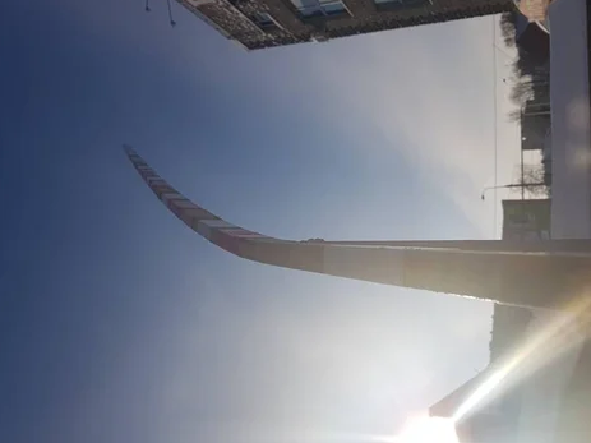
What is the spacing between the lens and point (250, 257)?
10578 mm

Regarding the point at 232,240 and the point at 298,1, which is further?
the point at 298,1

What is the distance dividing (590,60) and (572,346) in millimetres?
5669

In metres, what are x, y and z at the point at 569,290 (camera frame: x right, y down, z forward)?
(2.22, 0.55, 4.69)

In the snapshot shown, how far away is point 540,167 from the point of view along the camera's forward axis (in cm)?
3440

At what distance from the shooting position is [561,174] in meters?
10.7

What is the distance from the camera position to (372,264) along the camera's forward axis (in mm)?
6516

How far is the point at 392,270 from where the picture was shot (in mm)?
6226

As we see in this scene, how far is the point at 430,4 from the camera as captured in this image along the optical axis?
20401mm

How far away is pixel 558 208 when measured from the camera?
10.7m

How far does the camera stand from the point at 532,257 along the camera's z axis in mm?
4871

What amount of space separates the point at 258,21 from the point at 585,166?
15597mm

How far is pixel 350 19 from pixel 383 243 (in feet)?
53.2

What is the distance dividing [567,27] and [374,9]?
11135mm

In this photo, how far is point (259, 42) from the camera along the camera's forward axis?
2374 centimetres

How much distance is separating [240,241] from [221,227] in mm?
2849

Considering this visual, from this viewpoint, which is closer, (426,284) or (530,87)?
(426,284)

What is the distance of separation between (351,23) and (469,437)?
51.9 feet

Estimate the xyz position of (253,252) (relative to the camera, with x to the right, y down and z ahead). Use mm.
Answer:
(-755, 544, 10293)

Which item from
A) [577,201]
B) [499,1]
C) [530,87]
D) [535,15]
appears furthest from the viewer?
[530,87]

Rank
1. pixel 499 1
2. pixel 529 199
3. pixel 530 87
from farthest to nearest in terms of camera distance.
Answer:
pixel 529 199 > pixel 530 87 > pixel 499 1

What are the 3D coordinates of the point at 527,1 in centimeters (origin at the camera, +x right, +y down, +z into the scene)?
(498, -471, 1221)

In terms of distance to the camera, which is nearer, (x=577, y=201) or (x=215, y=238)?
(x=577, y=201)
